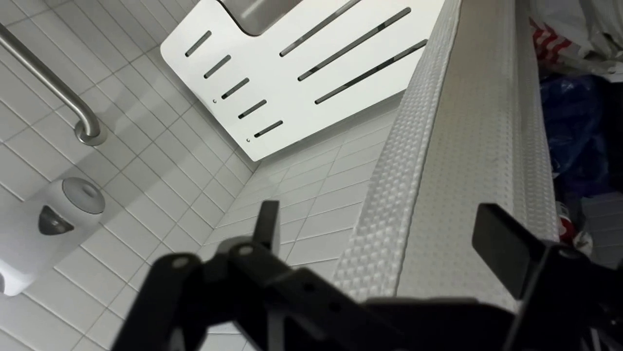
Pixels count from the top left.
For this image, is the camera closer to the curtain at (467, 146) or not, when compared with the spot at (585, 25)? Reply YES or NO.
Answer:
YES
